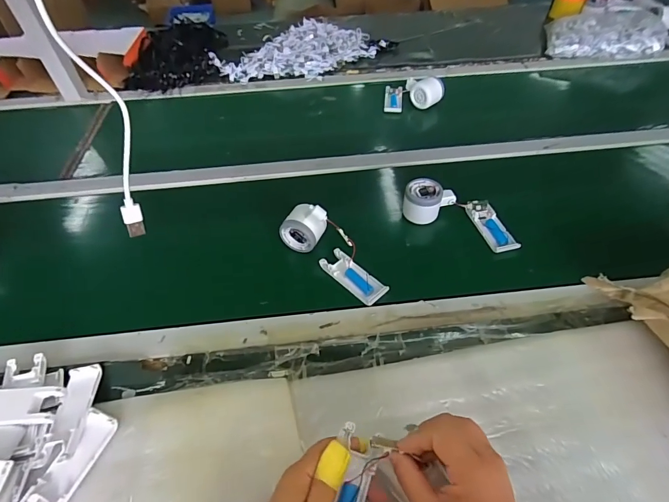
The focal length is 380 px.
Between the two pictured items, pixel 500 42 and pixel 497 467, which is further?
pixel 500 42

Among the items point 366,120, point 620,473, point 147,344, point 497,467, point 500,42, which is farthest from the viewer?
point 500,42

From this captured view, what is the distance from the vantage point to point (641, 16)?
0.934m

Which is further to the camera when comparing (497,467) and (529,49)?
(529,49)

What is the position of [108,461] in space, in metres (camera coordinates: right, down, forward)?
(-0.233, 0.217, 0.388)

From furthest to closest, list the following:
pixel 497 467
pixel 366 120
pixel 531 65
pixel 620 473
pixel 531 65
pixel 366 120
pixel 620 473
pixel 497 467

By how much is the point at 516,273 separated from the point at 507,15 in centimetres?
101.2

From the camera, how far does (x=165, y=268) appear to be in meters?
0.815

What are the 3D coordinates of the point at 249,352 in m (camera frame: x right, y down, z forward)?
(-0.107, 0.128, 0.474)

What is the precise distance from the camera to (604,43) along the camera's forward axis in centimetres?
93.9

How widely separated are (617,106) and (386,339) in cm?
104.4

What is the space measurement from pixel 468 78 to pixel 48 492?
1.108 meters

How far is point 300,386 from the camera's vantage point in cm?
43.7

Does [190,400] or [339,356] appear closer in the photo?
[190,400]

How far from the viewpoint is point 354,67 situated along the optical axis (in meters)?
1.009

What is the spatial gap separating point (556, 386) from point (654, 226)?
421mm

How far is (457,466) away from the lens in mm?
268

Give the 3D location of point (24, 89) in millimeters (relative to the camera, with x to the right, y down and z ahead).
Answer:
(-784, -408, 952)

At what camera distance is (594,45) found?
94.5 cm

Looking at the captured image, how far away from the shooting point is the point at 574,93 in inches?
40.76

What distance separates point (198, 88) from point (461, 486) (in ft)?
3.218

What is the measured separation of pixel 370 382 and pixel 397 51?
0.954 meters

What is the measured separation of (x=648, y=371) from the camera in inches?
17.00
